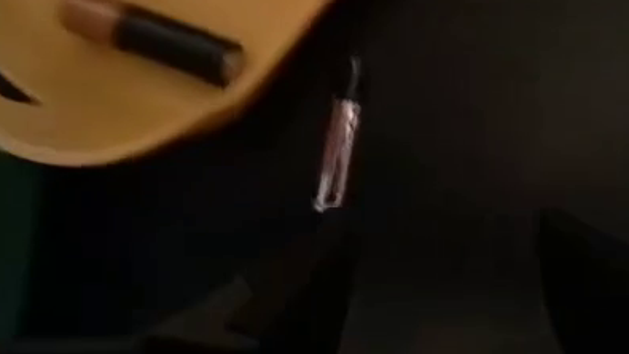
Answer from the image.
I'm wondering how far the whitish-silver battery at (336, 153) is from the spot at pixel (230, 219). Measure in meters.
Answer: ~0.037 m.
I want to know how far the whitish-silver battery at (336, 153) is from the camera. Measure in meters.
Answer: ~0.153 m.
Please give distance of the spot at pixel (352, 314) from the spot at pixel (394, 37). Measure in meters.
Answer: ~0.082 m.
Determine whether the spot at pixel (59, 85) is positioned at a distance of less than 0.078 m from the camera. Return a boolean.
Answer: False
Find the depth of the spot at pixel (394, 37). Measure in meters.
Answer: ~0.149 m.
